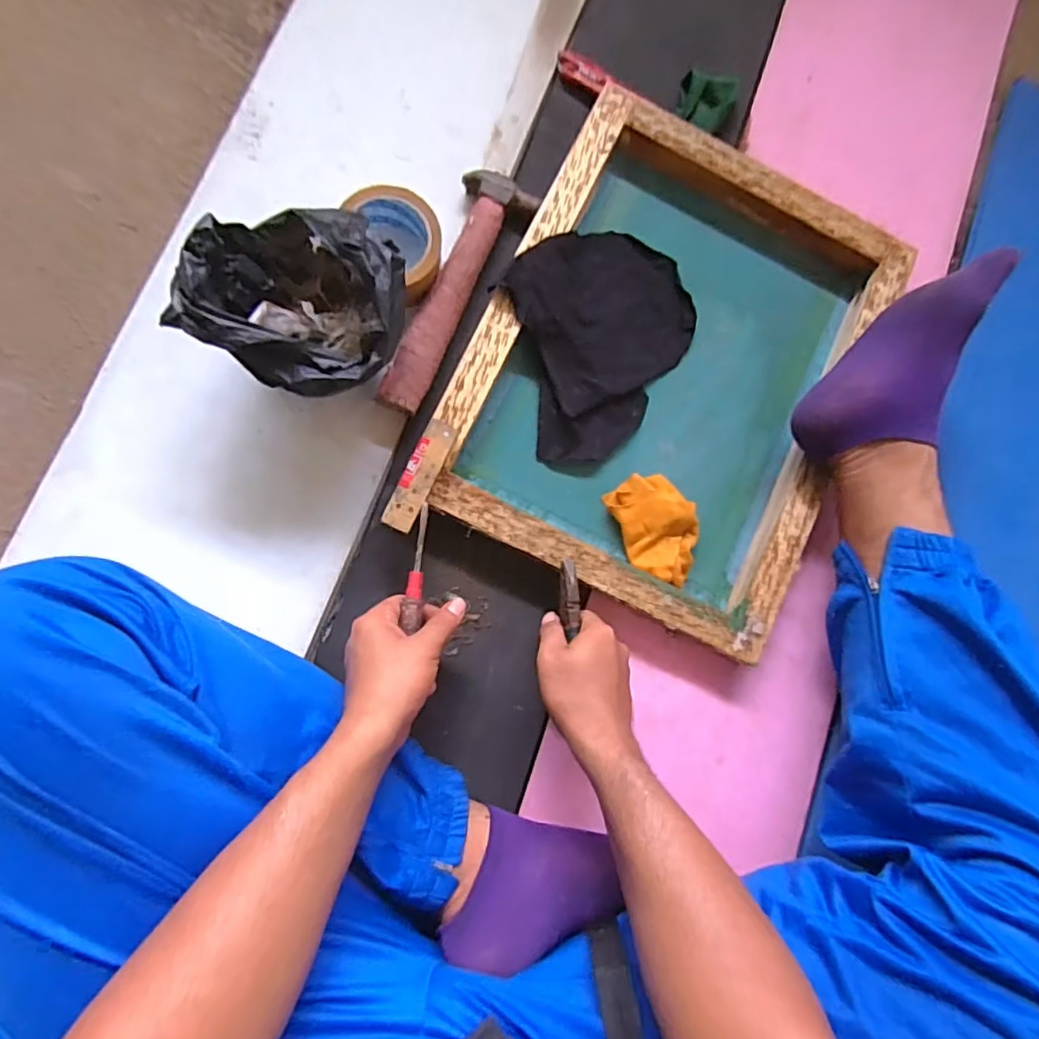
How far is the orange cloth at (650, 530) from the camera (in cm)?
58.8
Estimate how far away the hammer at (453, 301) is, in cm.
59.0
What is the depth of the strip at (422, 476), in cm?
53.8
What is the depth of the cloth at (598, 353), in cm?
60.5
